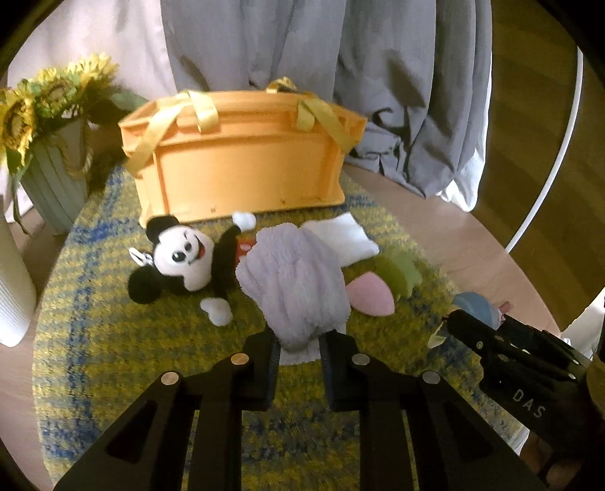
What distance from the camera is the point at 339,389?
0.07m

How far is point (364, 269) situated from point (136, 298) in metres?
0.23

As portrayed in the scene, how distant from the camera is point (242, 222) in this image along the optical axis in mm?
212

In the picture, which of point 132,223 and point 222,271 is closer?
point 222,271

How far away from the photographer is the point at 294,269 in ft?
0.34

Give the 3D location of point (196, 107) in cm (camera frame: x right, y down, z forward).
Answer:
(-9.5, -13.7, 16.7)

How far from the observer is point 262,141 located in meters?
0.23

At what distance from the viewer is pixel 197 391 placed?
0.209 ft

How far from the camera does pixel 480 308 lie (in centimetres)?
12.8

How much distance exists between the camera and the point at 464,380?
0.543ft

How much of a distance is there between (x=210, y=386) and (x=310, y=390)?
0.387ft

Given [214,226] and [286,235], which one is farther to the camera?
[214,226]

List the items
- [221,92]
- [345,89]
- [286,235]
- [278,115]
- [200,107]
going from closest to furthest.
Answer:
1. [286,235]
2. [200,107]
3. [278,115]
4. [221,92]
5. [345,89]

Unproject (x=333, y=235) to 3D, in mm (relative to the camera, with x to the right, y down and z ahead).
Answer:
(41, -26, 279)

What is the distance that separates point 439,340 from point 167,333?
23.7 centimetres

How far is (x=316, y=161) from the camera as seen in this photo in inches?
10.80

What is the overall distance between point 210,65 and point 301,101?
243 millimetres

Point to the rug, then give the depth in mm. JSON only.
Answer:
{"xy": [113, 340], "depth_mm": 146}
